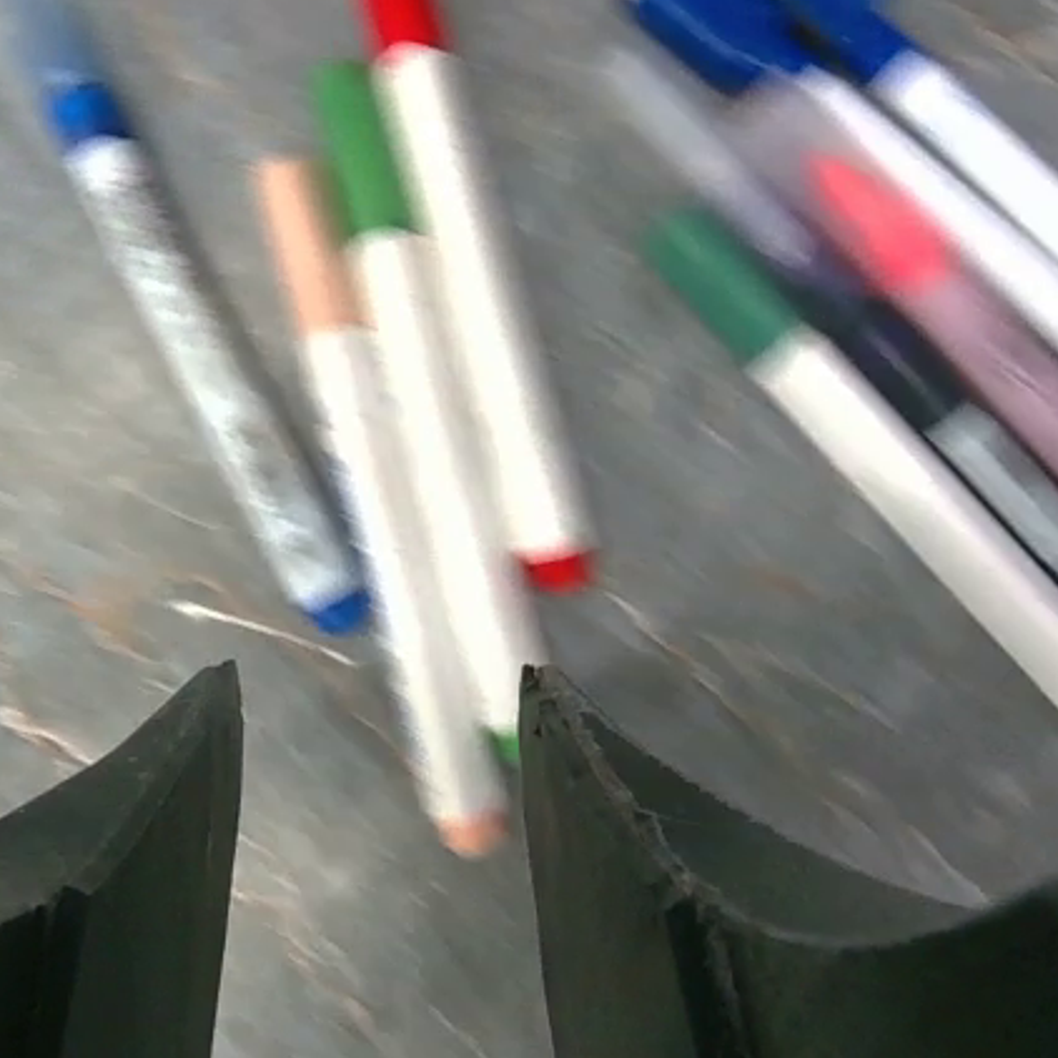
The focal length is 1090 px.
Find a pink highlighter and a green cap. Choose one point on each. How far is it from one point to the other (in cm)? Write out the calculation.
Pink highlighter: pixel (881, 234), depth: about 17.2 cm
Green cap: pixel (342, 96), depth: about 18.2 cm
Difference across the image: about 9.0 cm
Depth difference = 18.2 - 17.2 = 1.0 cm
Straight-line distance = sqrt(difference across the image^2 + depth difference^2) = sqrt(9.0^2 + 1.0^2) = 9.1 cm
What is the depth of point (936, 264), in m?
0.17
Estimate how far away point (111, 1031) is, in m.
0.07
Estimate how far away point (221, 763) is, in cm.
11.7
